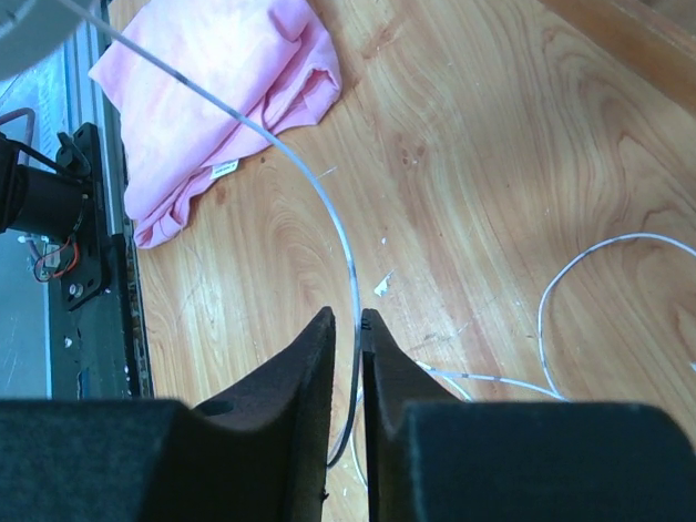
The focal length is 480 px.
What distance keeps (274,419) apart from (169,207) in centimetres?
37.6

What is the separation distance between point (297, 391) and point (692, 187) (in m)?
0.208

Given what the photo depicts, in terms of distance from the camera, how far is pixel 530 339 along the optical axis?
0.231m

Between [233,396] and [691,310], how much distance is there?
0.657 feet

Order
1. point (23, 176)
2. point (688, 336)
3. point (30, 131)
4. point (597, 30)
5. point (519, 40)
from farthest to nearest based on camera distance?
point (30, 131) > point (23, 176) > point (519, 40) > point (597, 30) > point (688, 336)

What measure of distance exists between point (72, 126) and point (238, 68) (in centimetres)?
31.9

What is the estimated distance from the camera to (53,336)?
494mm

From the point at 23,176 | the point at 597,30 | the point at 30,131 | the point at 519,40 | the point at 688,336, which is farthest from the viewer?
the point at 30,131

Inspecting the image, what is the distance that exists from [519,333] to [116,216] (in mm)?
404

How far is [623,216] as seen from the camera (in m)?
0.216

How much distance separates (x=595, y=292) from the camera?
0.713 ft

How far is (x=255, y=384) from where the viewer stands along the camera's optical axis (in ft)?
0.288

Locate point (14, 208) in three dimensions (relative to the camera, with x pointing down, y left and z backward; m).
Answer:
(-0.047, 0.297, -0.436)

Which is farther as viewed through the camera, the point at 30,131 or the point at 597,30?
the point at 30,131

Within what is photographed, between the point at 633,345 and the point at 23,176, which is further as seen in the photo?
the point at 23,176

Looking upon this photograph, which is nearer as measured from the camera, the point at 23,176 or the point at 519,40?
the point at 519,40

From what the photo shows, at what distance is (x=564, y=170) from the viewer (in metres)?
0.236

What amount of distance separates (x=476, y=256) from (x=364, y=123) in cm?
12.3

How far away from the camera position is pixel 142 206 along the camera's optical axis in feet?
1.338

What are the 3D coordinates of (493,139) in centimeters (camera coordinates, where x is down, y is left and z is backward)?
(-6.8, -8.1, -26.1)

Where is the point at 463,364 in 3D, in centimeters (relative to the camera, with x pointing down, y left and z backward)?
(5.4, -6.1, -24.8)

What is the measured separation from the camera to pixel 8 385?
53.3 centimetres

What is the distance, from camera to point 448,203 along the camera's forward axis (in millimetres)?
270
